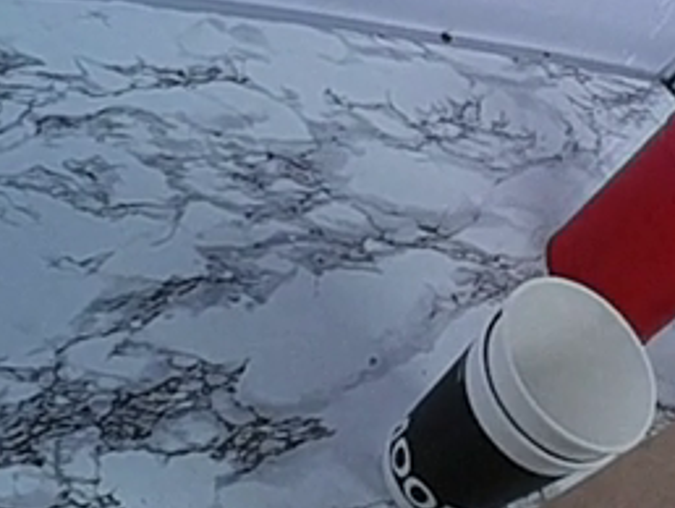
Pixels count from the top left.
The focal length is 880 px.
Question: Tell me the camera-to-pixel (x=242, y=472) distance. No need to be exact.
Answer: 41 cm

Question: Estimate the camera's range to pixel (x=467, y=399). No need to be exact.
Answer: 38 cm

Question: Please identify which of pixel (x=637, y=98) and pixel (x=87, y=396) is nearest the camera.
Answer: pixel (x=87, y=396)

